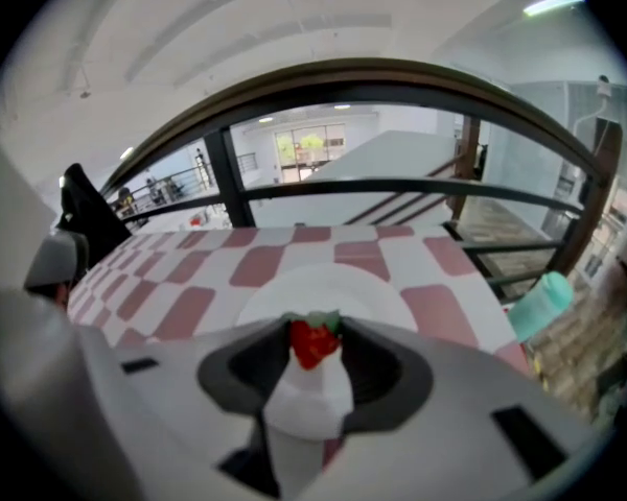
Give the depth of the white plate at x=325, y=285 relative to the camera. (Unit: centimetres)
It's about 16.1 centimetres away.

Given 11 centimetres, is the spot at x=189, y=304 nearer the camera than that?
no

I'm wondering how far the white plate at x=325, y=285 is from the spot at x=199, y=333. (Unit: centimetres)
About 14.5 centimetres, straight-line.

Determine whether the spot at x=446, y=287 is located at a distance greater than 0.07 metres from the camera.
yes

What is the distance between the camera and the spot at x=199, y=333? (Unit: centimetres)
It's 13.5 centimetres away.

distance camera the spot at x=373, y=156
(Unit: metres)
1.455 metres.

